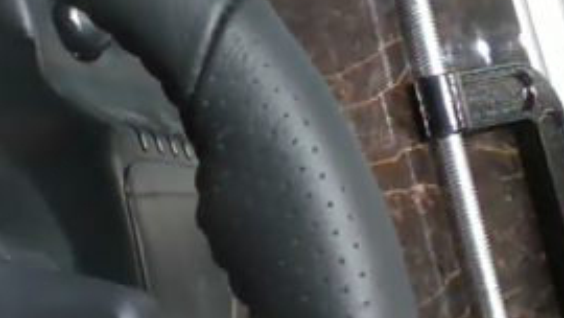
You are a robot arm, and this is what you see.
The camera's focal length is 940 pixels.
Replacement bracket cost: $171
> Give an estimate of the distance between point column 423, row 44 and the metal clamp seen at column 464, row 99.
The distance is about 43 mm.
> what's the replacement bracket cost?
$171
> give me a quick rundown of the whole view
A thick, curved dark grip with rows of small holes, like part of a steering wheel, fills the middle, with dark molded panels to its left. On the right, a shiny metal rod with a black bracket runs in front of a dark brown, marble-like surface with lighter veins.
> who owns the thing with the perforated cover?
Can't tell from a photo.
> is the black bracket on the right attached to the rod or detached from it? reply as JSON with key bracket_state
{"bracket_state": "attached"}
